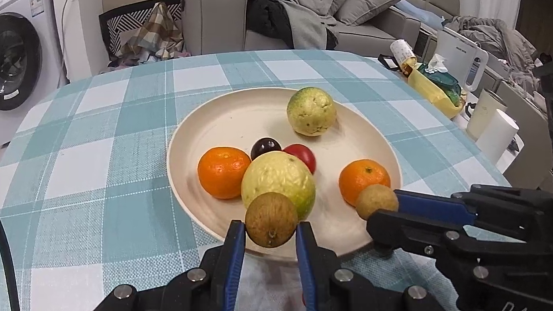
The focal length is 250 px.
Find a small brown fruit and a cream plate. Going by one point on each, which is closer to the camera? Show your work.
Small brown fruit: at (271, 216), depth ≈ 12.5 cm
Cream plate: at (236, 118), depth ≈ 28.5 cm
Compare the depths: 12.5 < 28.5
Closer to the camera: small brown fruit
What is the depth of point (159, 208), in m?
0.198
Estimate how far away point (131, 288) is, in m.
0.064
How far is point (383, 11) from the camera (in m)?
1.452
